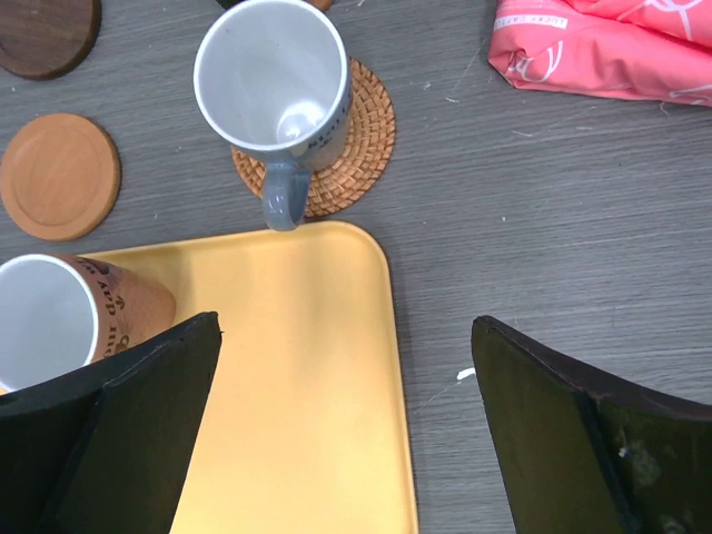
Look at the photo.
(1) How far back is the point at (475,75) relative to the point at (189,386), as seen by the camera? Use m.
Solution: 0.146 m
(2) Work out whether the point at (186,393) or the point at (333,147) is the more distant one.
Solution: the point at (333,147)
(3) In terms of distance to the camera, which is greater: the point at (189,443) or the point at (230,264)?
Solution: the point at (230,264)
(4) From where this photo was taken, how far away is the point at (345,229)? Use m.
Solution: 0.268 m
